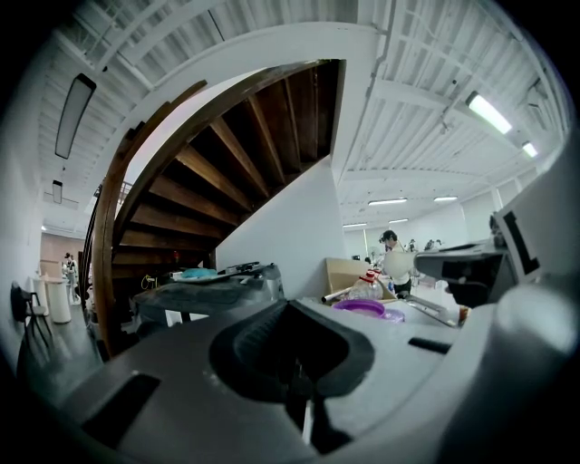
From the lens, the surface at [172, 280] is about 0.59 m away.
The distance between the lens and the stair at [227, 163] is 0.97 m.
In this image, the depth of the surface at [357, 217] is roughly 4.55 m.
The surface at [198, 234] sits 1.30 m from the camera.
